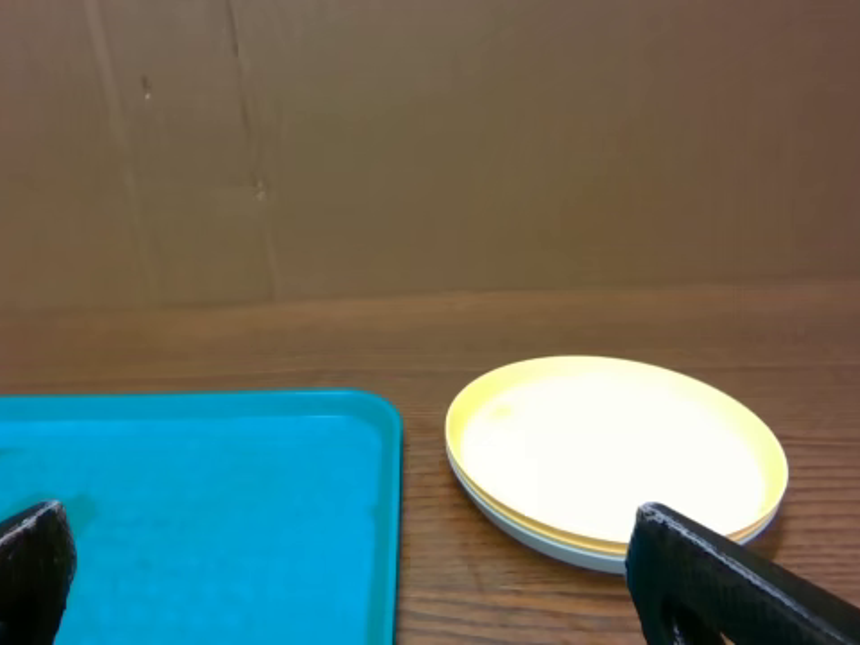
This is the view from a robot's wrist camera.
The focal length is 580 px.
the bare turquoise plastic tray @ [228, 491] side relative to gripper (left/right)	left
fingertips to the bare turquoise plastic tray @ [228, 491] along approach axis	223 millimetres
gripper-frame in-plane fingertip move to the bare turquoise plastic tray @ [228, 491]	left by 79 millimetres, down by 185 millimetres
